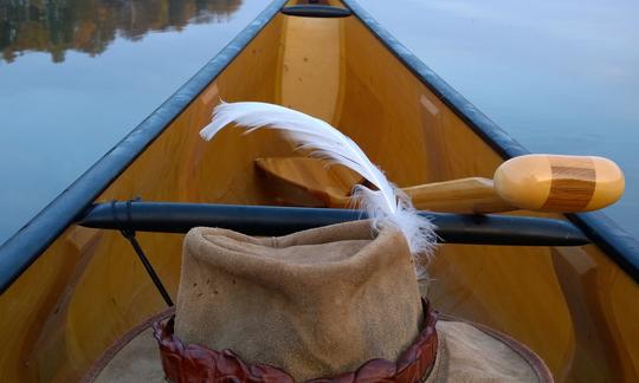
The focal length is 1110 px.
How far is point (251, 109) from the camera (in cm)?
123.1
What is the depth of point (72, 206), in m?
1.401
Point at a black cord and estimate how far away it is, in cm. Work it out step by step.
Position in the image: (139, 250)
Opposite edges: (114, 201), (169, 306)
Apparent span = sqrt((169 - 114)^2 + (306 - 201)^2) = 119 px
Actual span: about 14.2 cm
Distance = focal length * actual span / apparent span = 1110 * 14.2 / 119 = 132.5 cm
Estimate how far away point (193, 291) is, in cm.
102.3
